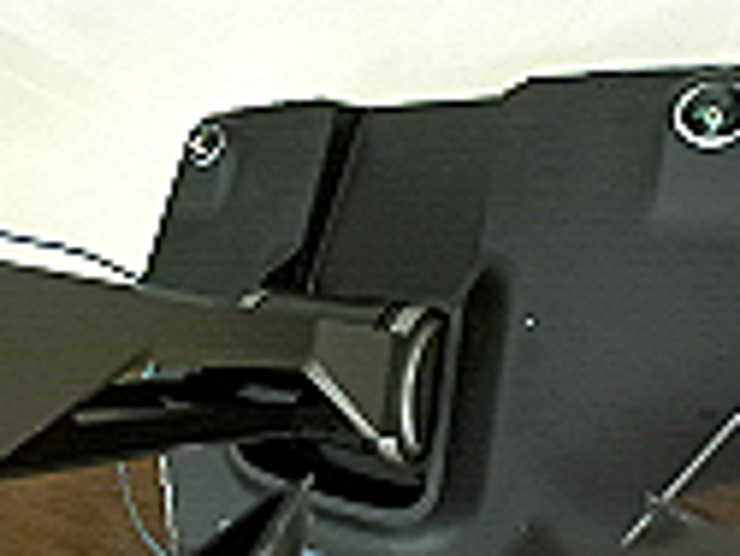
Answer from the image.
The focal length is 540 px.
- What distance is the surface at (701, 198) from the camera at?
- 393 millimeters
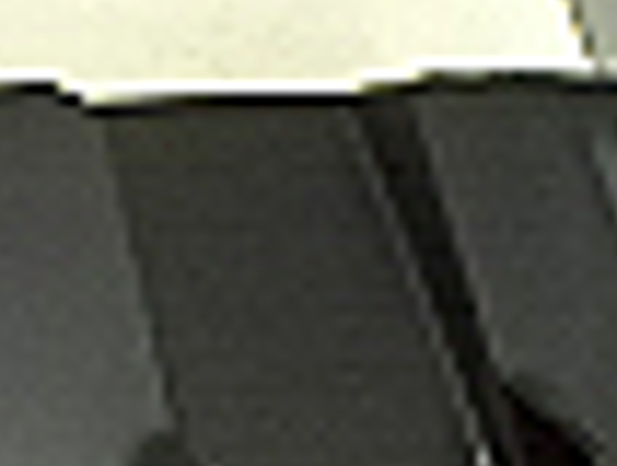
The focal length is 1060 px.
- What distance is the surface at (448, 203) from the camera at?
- 602 millimeters
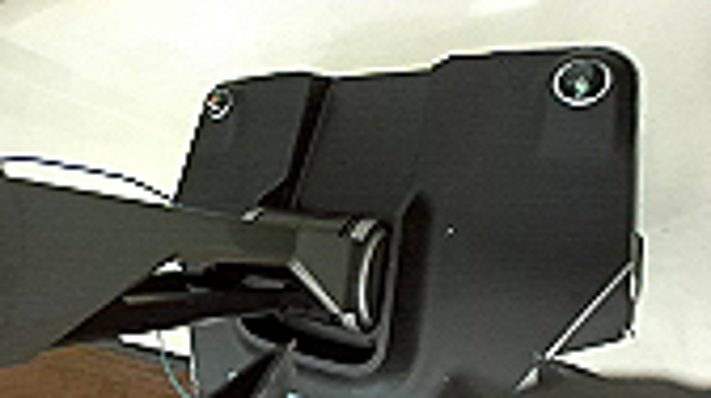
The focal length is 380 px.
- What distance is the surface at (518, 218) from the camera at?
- 407 millimeters
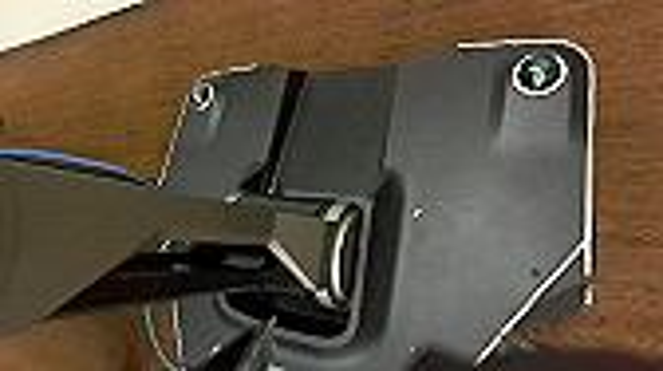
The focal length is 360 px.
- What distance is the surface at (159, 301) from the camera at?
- 234 millimeters
